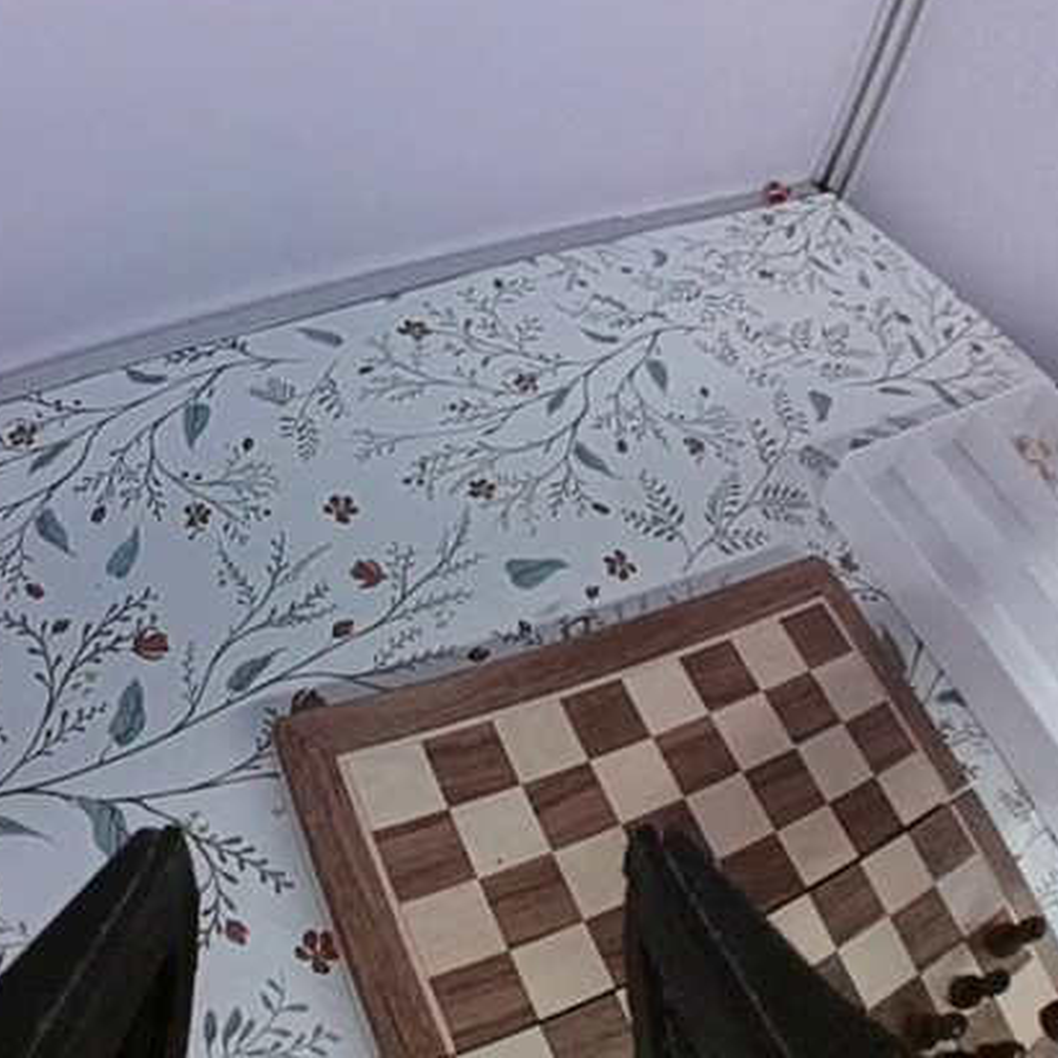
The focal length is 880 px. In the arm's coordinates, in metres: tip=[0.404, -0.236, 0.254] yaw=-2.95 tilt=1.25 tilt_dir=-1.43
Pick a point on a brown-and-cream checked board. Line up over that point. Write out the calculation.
Brown-and-cream checked board: pixel (470, 801)
Spot straight below the gripper: (315, 1049)
Offset right in the picture ≈ 0.053 m
Offset up in the picture ≈ 0.094 m
Picture right, in the arm's axes = (cos(yaw), sin(yaw)) = (cos(-2.95), sin(-2.95)) = (-0.982, -0.190)
Picture up, in the arm's axes = (-sin(yaw), cos(yaw)) = (0.190, -0.982)
Move = offset right × picture right + offset up × picture up = 0.053 × (-0.982, -0.190) + 0.094 × (0.190, -0.982) = (-0.034, -0.102) m
Goal = tip + move = (0.404, -0.236) + (-0.034, -0.102) = (0.370, -0.338) m
Length of the move = √((-0.034)² + (-0.102)²) = 0.108 m
Already lined up (within 0.02 m)? 0.108 ≥ 0.02, so no
